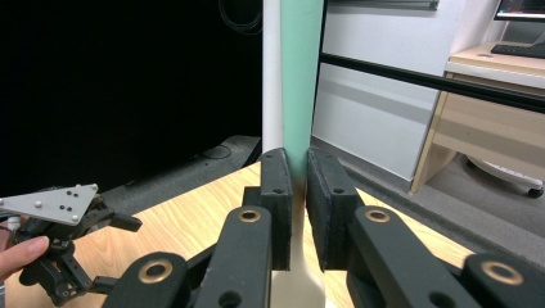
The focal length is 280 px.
**Which one's nearer, point x=28, y=27 or point x=347, y=152? Use a full sentence.**
Between point x=28, y=27 and point x=347, y=152, the one that comes first in depth is point x=28, y=27.

**Which one's nearer, point x=372, y=234 or point x=361, y=27? Use a full sentence.**
Between point x=372, y=234 and point x=361, y=27, the one that comes first in depth is point x=372, y=234.

**what depth is point x=89, y=149 at
Use a full sentence.**
Seen from the camera, point x=89, y=149 lies at a depth of 134 centimetres.

**Please report the distance between the lens and point x=163, y=103. Use a full sentence.**
Looking through the camera, point x=163, y=103 is about 150 centimetres away.

**How far is point x=512, y=217 from me, looking through this camera? Use a full sentence.**
In this image, the depth of point x=512, y=217 is roughly 141 centimetres.

**Work out how far point x=361, y=27 is from point x=89, y=149. Use a full sentence.**
distance from point x=361, y=27 to point x=89, y=149 is roughly 151 centimetres

